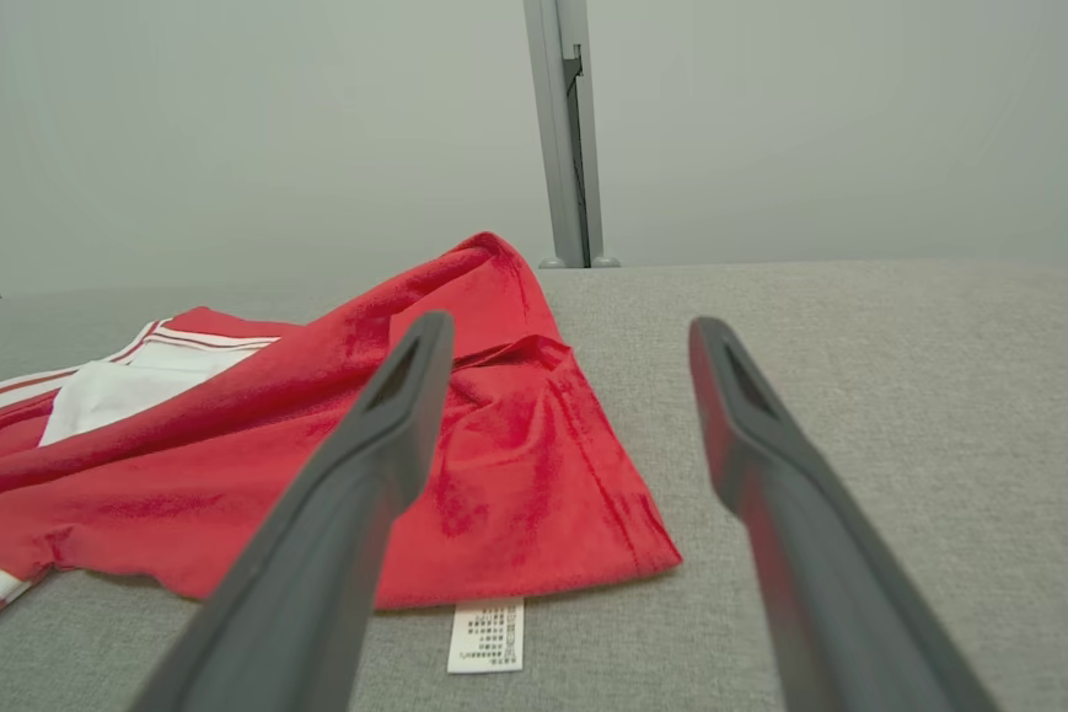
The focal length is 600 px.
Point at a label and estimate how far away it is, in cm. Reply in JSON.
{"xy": [486, 630], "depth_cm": 20.6}
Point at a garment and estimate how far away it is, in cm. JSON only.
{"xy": [108, 464], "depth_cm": 27.7}
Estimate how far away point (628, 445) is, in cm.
27.6
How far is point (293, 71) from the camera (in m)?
0.71
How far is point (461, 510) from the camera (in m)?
0.23
